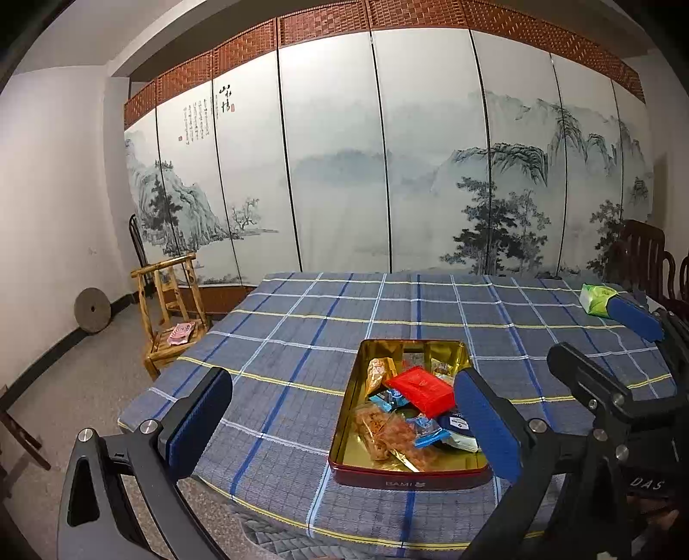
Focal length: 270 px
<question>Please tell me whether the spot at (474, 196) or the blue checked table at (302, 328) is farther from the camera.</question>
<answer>The spot at (474, 196) is more distant.</answer>
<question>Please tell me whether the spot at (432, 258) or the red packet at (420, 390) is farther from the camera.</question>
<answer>The spot at (432, 258) is more distant.</answer>
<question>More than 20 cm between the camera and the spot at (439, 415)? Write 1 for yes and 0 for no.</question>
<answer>1</answer>
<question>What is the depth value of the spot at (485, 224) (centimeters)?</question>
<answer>I'd estimate 111.2 cm.</answer>
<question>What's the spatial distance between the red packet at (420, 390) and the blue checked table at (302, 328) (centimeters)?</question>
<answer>They're about 32.7 cm apart.</answer>
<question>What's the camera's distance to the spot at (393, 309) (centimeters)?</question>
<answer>That's 61.8 cm.</answer>
